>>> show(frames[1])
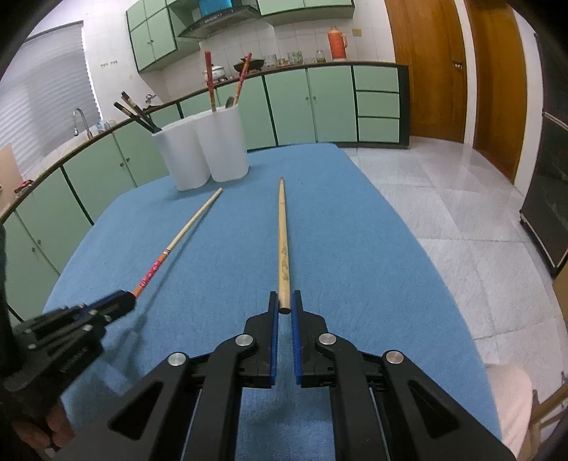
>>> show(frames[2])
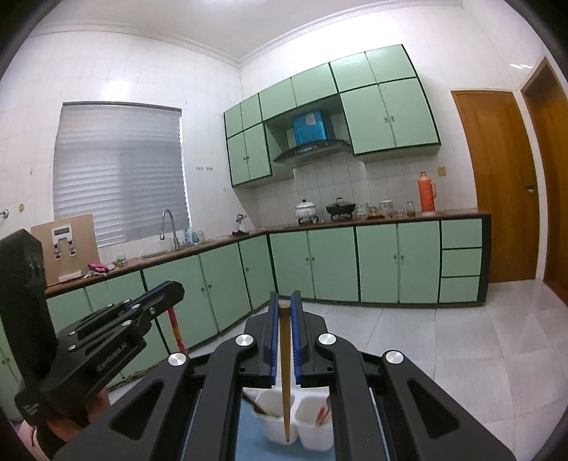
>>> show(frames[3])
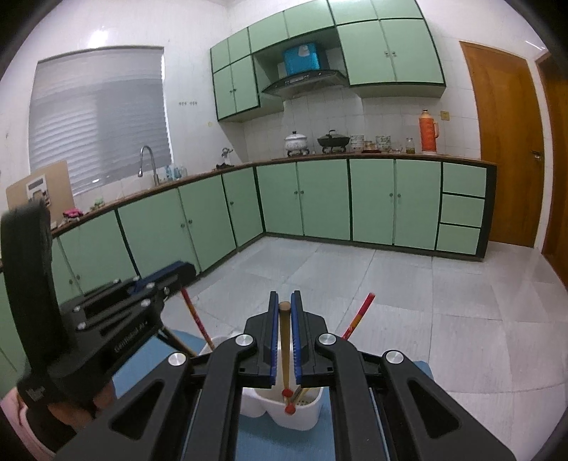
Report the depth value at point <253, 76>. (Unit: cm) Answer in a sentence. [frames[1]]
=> The depth is 143.0 cm.
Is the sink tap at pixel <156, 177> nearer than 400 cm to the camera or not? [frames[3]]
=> Yes
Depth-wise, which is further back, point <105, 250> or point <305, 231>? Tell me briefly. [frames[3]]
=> Point <305, 231>, by depth.
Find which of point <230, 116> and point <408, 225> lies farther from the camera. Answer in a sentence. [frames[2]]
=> Point <230, 116> is further away.
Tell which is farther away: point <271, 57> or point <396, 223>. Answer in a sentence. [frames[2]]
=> That's point <271, 57>.
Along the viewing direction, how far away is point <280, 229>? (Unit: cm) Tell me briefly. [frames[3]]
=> About 218.0 cm.
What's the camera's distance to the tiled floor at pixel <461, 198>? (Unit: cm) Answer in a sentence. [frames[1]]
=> I'd say 98.4 cm.
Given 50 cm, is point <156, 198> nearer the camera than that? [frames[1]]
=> Yes
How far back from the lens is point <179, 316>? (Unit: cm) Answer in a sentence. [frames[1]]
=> It's roughly 16.2 cm from the lens.
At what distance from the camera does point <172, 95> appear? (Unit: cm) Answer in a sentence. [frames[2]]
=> It's 183.6 cm away.
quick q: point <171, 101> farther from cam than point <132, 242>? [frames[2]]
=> Yes
